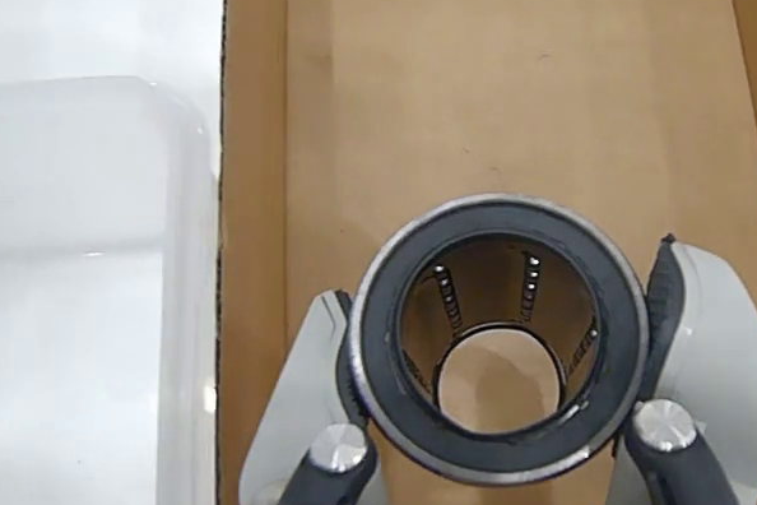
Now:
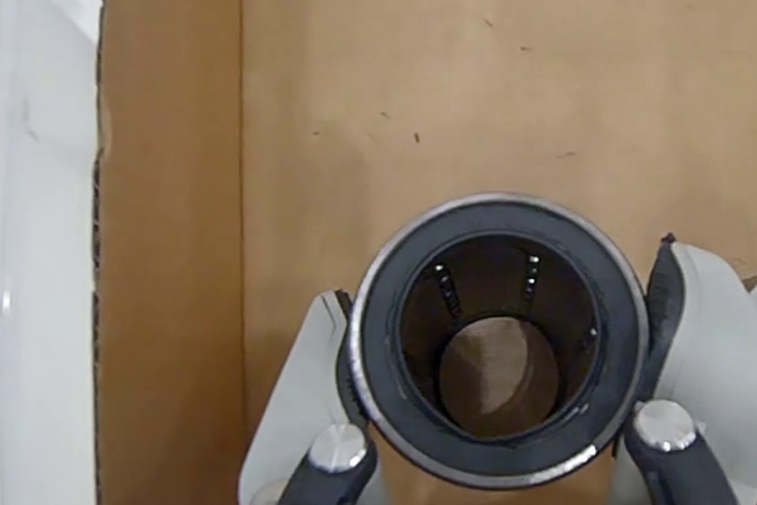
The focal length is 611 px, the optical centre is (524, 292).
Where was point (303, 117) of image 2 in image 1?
[330, 220]
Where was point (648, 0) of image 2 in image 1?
[579, 133]
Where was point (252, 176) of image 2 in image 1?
[291, 263]
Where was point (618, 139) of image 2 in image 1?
hidden
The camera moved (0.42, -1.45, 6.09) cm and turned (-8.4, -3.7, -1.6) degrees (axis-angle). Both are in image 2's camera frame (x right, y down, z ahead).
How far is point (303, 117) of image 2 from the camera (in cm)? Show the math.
Same point in image 1: (330, 220)
Lens distortion: small
With the camera's turn undone = (330, 220) rotated by (8.4, 3.7, 1.6) degrees = (371, 124)
Disparity in x = 371 − 303 = 68 px
Pixels from centre = 371 − 524 = -153 px
Depth = (focal length × move right − pixels from centre × move ahead) ÷ disparity = (611 × 0.42 − (-153) × 6.09) ÷ 68 = (256.62 − (-931.77)) ÷ 68 = 1188.39 ÷ 68 = 17.5 cm
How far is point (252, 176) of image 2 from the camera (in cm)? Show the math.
Same point in image 1: (291, 263)
Lens distortion: small
With the camera's turn undone = (291, 263) rotated by (8.4, 3.7, 1.6) degrees = (334, 168)
Disparity in x = 334 − 252 = 82 px
Pixels from centre = 334 − 524 = -190 px
Depth = (focal length × move right − pixels from centre × move ahead) ÷ disparity = (611 × 0.42 − (-190) × 6.09) ÷ 82 = (256.62 − (-1157.1)) ÷ 82 = 1413.72 ÷ 82 = 17.2 cm
